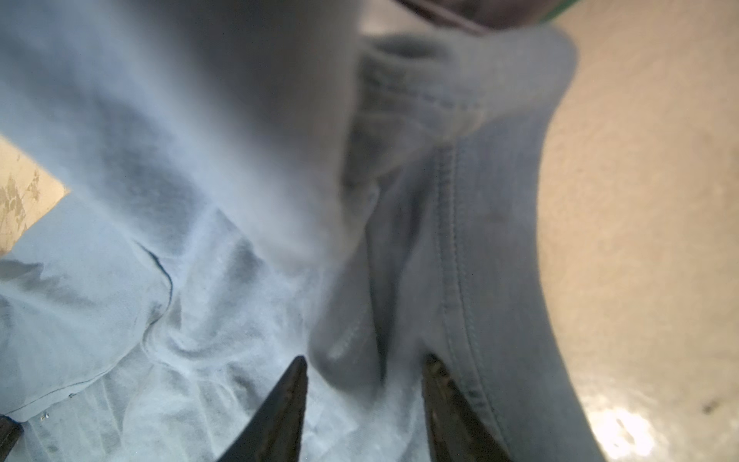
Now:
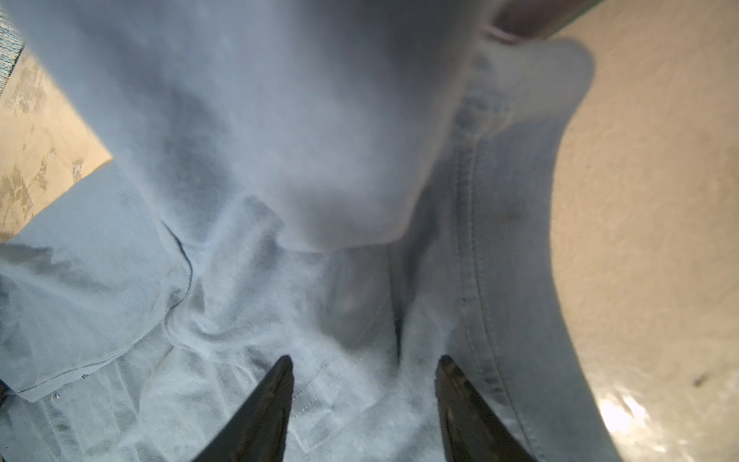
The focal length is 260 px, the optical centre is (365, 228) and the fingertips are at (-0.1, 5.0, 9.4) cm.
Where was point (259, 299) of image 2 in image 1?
[239, 313]
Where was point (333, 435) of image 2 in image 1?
[317, 460]
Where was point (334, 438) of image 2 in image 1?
out of view
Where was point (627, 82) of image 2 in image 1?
[619, 79]
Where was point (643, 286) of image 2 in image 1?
[644, 300]
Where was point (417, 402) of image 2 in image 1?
[403, 423]
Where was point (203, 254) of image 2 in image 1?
[182, 267]
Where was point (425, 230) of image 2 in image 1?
[408, 235]
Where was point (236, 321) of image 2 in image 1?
[216, 337]
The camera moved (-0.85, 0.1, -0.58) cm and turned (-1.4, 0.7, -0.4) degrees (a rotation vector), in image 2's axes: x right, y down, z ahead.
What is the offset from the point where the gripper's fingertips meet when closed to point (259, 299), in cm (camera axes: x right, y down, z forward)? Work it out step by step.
Same point in image 1: (239, 313)
Lens distortion: small
Corrected for the turn = (239, 313) rotated by (1.4, -0.7, 0.4) degrees = (235, 306)
Parallax in x = 235 - 259 = -24 px
Pixels from centre = 235 - 365 = -130 px
Depth = (focal length · move right - pixels from centre · move ahead) / parallax = (260 · (-0.85) - (-130) · (-0.58)) / (-24) = (-221 - 75.4) / (-24) = -296.4 / (-24) = 12.3 cm
Right of the camera ≈ -5.0 cm
Down from the camera ≈ 3.1 cm
From the fingertips = (right, down, depth) - fingertips = (-5.0, 3.1, 12.3) - (-0.1, 5.0, 9.4) = (-4.9, -1.9, 2.9) cm
Would the fingertips close on that exact spot? no
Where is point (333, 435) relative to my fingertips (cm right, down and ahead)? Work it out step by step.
Same point in image 1: (317, 460)
Lens distortion: small
Corrected for the turn = (317, 460) rotated by (1.4, -0.7, 0.4) degrees = (313, 449)
Parallax in x = 313 - 333 = -20 px
Pixels from centre = 313 - 365 = -52 px
Depth = (focal length · move right - pixels from centre · move ahead) / parallax = (260 · (-0.85) - (-52) · (-0.58)) / (-20) = (-221 - 30.16) / (-20) = -251.16 / (-20) = 12.6 cm
Right of the camera ≈ -1.5 cm
Down from the camera ≈ 9.4 cm
From the fingertips = (right, down, depth) - fingertips = (-1.5, 9.4, 12.6) - (-0.1, 5.0, 9.4) = (-1.4, 4.4, 3.2) cm
Would the fingertips close on that exact spot? no
